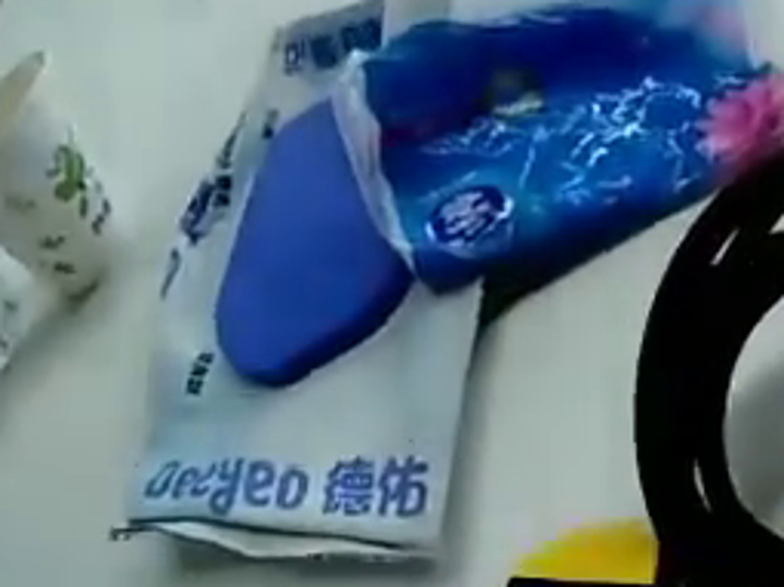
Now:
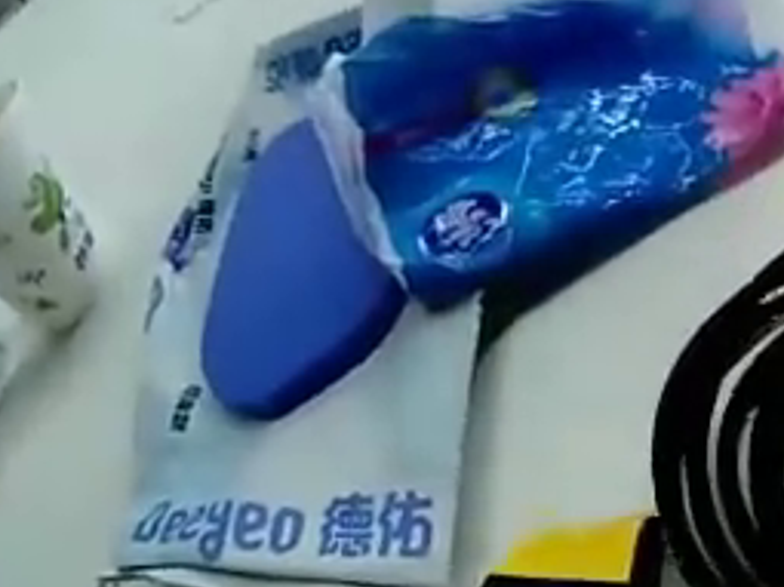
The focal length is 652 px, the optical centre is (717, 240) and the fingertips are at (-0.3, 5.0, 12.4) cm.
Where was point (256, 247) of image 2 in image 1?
[273, 225]
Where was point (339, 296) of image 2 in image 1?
[350, 276]
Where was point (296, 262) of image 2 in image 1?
[311, 242]
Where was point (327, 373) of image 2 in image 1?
[335, 346]
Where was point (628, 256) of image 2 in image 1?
[621, 250]
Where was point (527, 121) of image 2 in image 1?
[532, 121]
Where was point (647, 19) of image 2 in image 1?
[650, 28]
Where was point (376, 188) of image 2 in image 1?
[390, 177]
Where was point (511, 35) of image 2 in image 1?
[521, 39]
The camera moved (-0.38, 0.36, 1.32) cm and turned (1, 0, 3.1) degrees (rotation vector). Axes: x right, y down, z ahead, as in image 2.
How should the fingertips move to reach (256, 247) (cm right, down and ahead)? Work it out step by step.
In image 1: (273, 225)
Lens distortion: too large to triangulate
Estimated depth ≈ 16.3 cm
Right of the camera ≈ -14.1 cm
Down from the camera ≈ 0.2 cm
Offset = (right, down, depth) − fingertips = (-14.1, 0.2, 16.3) − (-0.3, 5.0, 12.4) = (-13.8, -4.8, 3.9) cm
Would closing now pinch that exact spot? no
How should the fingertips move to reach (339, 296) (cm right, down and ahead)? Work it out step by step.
In image 1: (350, 276)
Lens distortion: too large to triangulate
Estimated depth ≈ 15.3 cm
Right of the camera ≈ -10.1 cm
Down from the camera ≈ 1.5 cm
Offset = (right, down, depth) − fingertips = (-10.1, 1.5, 15.3) − (-0.3, 5.0, 12.4) = (-9.8, -3.5, 2.9) cm
Would closing now pinch that exact spot? no
